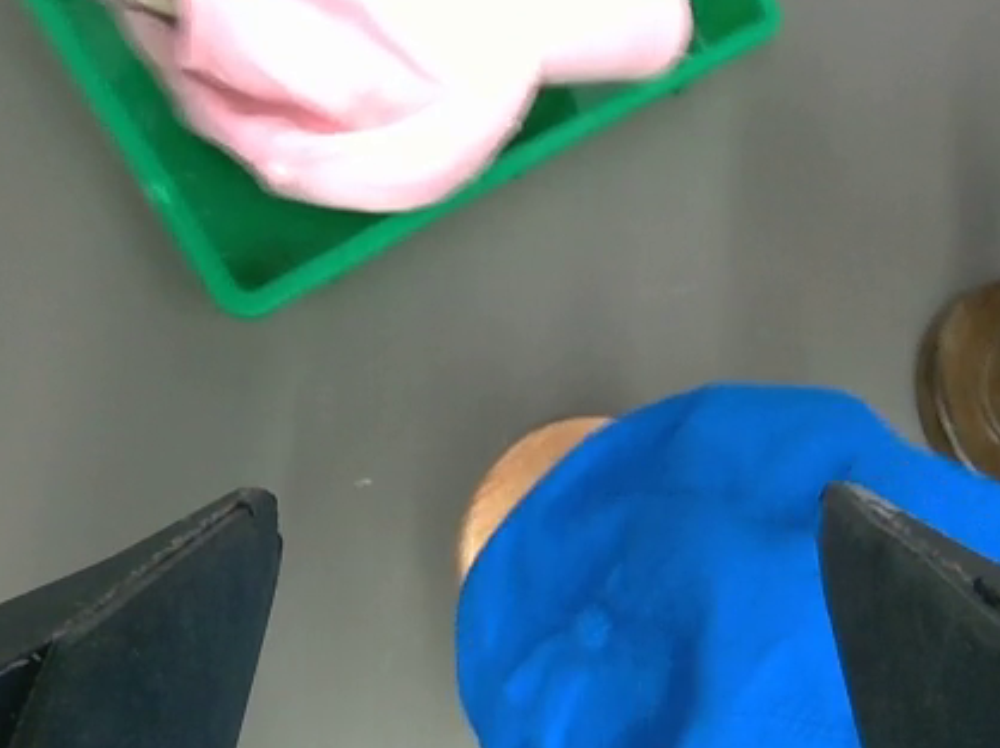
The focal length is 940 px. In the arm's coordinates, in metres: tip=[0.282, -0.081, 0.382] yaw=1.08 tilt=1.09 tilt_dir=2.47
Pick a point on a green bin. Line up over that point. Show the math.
Green bin: pixel (257, 247)
Going straight down, the gripper lands at: (323, 549)
Gap right in the picture ≈ -0.043 m
Gap up in the picture ≈ 0.159 m
Picture right, in the arm's axes = (cos(yaw), sin(yaw)) = (cos(1.08), sin(1.08)) = (0.471, 0.882)
Picture up, in the arm's axes = (-sin(yaw), cos(yaw)) = (-0.882, 0.471)
Move = gap right × picture right + gap up × picture up = -0.043 × (0.471, 0.882) + 0.159 × (-0.882, 0.471) = (-0.160, 0.037) m
Goal = tip + move = (0.282, -0.081) + (-0.160, 0.037) = (0.122, -0.044) m
Distance to move = √((-0.160)² + 0.037²) = 0.164 m
Lined up before moving (within 0.02 m)? 0.164 ≥ 0.02, so no
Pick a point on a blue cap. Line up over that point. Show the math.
Blue cap: pixel (651, 682)
Going straight down, the gripper lands at: (323, 549)
Gap right in the picture ≈ 0.093 m
Gap up in the picture ≈ -0.049 m
Picture right, in the arm's axes = (cos(yaw), sin(yaw)) = (cos(1.08), sin(1.08)) = (0.471, 0.882)
Picture up, in the arm's axes = (-sin(yaw), cos(yaw)) = (-0.882, 0.471)
Move = gap right × picture right + gap up × picture up = 0.093 × (0.471, 0.882) + (-0.049) × (-0.882, 0.471) = (0.087, 0.059) m
Goal = tip + move = (0.282, -0.081) + (0.087, 0.059) = (0.369, -0.022) m
Distance to move = √(0.087² + 0.059²) = 0.105 m
Lined up before moving (within 0.02 m)? 0.105 ≥ 0.02, so no
